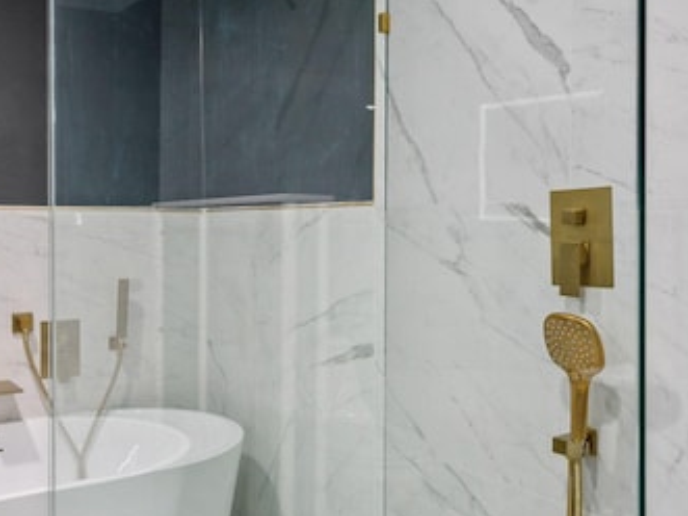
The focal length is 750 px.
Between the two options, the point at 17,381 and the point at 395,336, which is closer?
the point at 395,336

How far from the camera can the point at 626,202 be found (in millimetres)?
1185

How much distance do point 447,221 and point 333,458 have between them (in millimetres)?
614

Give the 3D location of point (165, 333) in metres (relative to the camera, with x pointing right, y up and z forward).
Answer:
(-0.38, -0.16, 1.59)

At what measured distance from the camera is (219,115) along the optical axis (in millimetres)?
1587

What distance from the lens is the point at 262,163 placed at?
1.62 metres

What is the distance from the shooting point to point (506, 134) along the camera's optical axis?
1401 mm

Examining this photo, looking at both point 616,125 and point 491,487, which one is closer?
point 616,125

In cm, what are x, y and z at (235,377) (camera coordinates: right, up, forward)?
(-24, -26, 165)

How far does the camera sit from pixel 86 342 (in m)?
1.58

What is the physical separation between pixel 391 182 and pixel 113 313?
677 millimetres

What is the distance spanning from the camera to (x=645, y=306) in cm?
133

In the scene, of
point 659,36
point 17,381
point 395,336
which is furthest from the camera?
point 17,381

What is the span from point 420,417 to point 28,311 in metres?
1.91

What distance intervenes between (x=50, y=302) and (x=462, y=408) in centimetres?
91

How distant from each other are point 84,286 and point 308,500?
70 centimetres

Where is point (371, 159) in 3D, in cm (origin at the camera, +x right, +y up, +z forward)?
(6, 22, 172)

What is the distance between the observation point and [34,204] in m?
2.97

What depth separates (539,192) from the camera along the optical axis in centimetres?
134

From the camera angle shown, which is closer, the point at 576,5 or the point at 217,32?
the point at 576,5

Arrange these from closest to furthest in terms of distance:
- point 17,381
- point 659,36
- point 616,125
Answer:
point 616,125 < point 659,36 < point 17,381

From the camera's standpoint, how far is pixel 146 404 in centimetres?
160

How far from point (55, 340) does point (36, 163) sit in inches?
63.8
